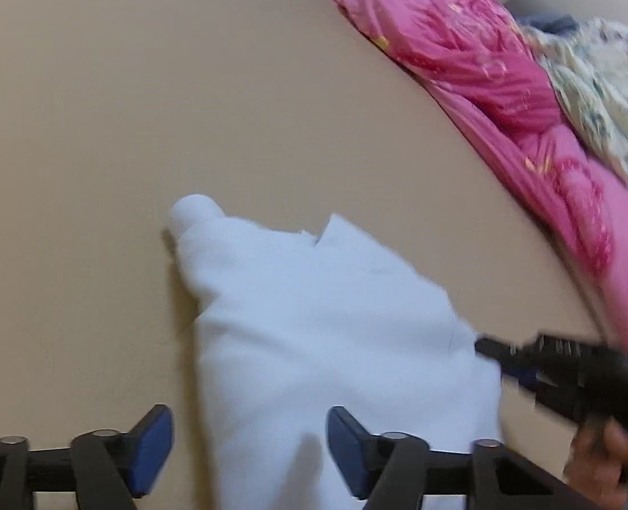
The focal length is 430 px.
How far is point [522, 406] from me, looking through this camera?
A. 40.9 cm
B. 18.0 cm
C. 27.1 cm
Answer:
A. 40.9 cm
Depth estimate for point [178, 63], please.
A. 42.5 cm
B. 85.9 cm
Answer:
A. 42.5 cm
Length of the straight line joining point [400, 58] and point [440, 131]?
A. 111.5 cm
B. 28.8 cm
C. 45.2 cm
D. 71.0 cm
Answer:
B. 28.8 cm
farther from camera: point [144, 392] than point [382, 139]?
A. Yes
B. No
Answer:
B. No
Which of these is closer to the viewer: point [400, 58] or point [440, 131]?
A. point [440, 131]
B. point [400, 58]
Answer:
A. point [440, 131]
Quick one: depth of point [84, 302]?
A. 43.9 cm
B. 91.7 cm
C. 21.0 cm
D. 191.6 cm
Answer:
C. 21.0 cm
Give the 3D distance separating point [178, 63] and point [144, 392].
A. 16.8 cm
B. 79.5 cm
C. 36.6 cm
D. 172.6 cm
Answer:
C. 36.6 cm
